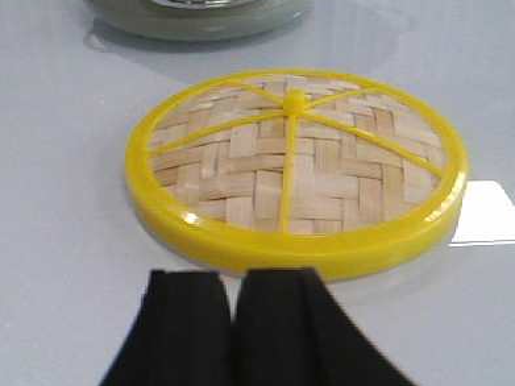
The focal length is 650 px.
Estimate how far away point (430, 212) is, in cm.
35.9
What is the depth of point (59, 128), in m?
0.49
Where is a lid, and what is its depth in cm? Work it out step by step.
Position in the image: (328, 171)
Endpoints: (125, 160), (464, 185)
Apparent span = √((464 - 125)² + (185 - 160)²) = 340 px
True span ≈ 20.7 cm
Depth = focal length × true span / apparent span = 650 × 20.7 / 340 = 39.6 cm
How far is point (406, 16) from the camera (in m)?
0.67
